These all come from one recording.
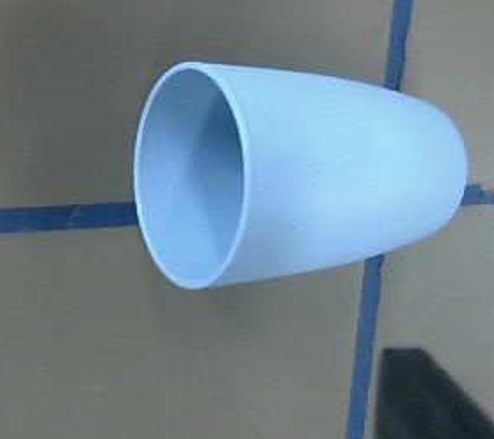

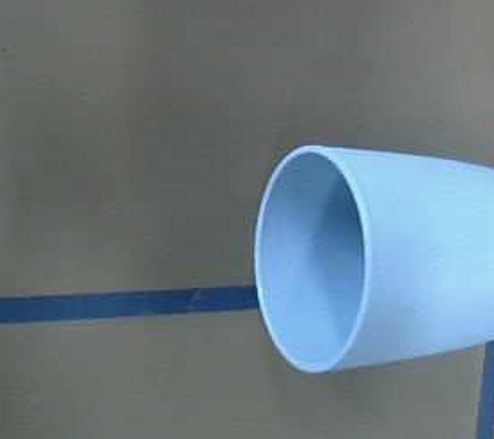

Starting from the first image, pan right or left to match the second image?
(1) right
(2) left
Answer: 2
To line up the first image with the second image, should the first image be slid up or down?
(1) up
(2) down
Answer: 2
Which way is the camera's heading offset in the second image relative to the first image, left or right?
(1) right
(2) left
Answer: 2
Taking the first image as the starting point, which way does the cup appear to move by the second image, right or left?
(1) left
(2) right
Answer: 2
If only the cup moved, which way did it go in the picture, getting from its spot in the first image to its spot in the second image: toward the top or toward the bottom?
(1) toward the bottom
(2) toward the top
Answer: 1
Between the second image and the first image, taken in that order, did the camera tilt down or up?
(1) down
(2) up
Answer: 1
